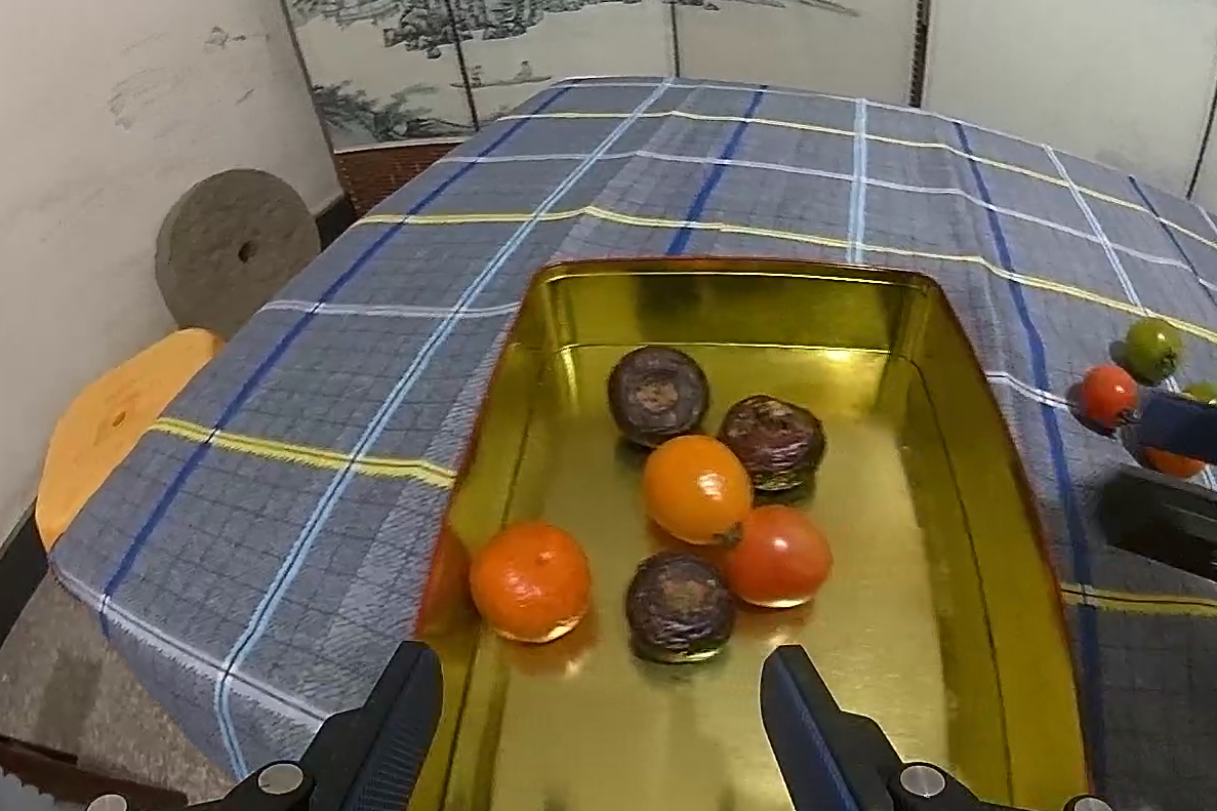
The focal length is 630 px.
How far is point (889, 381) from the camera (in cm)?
25.9
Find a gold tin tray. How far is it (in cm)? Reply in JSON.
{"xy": [586, 778], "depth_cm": 17.3}
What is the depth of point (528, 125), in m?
0.516
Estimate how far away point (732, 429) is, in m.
0.225
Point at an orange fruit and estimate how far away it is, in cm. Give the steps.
Location: (530, 574)
Endpoints: (490, 540), (575, 625)
Apparent size = sqrt((575 - 490)**2 + (625 - 540)**2) = 120 px
Physical size ~ 3.7 cm
Depth = focal length * physical size / apparent size = 630 * 3.7 / 120 = 19.4 cm
